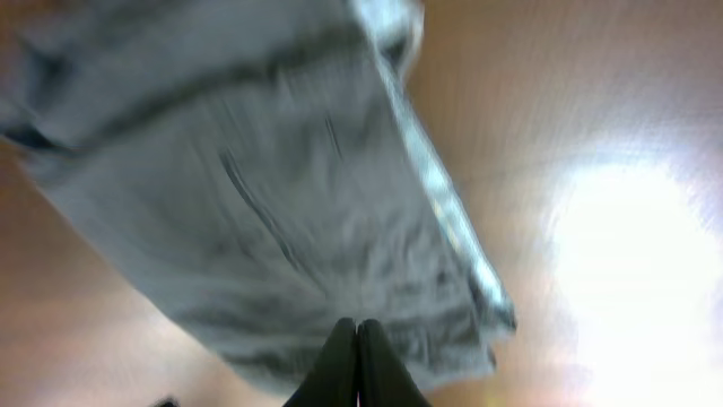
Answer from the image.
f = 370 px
distance from camera to the surface at (643, 175) (cm)	22.6
straight-line distance the surface at (24, 234) to the surface at (479, 152) (cm)	39.2
the surface at (290, 76) distance from viewpoint (cm)	18.6
camera range to the surface at (24, 234) (cm)	32.5
3D dist the surface at (643, 175) to the surface at (684, 287) (cm)	10.4
nearer of the surface at (356, 137) and the surface at (479, 152)	surface at (356, 137)
the surface at (517, 33) distance from lens (cm)	19.7
